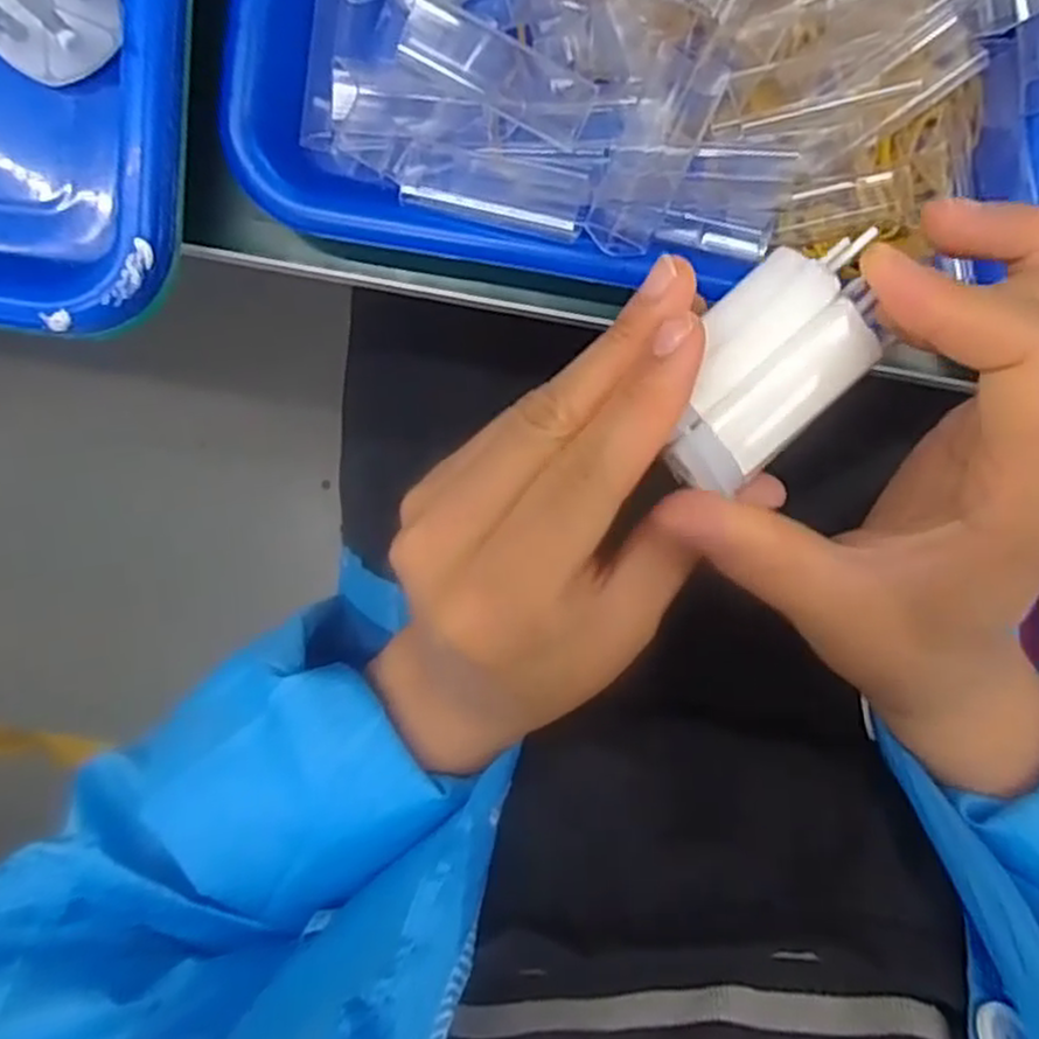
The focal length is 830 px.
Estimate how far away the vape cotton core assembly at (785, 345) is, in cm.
19.9
